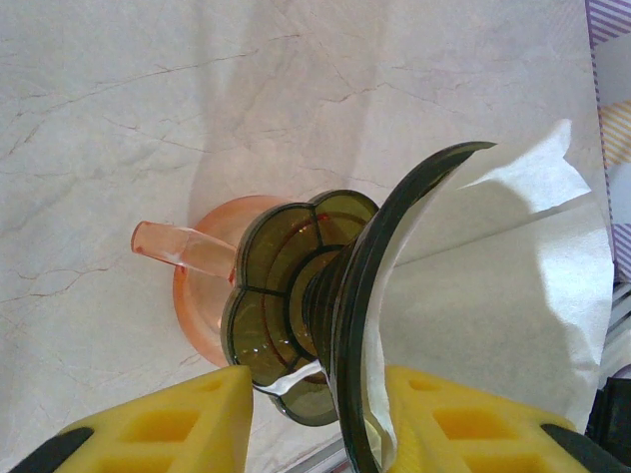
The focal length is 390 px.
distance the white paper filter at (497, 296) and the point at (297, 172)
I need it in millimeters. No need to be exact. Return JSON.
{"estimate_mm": 165}

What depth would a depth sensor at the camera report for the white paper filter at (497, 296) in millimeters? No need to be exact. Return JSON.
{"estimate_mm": 129}

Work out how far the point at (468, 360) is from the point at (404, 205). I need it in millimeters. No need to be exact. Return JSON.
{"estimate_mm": 69}

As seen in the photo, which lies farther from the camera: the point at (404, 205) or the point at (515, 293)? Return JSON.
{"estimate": "point at (515, 293)"}

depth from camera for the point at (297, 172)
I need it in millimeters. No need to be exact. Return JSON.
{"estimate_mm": 263}

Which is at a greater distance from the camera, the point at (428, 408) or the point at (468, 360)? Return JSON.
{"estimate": "point at (468, 360)"}

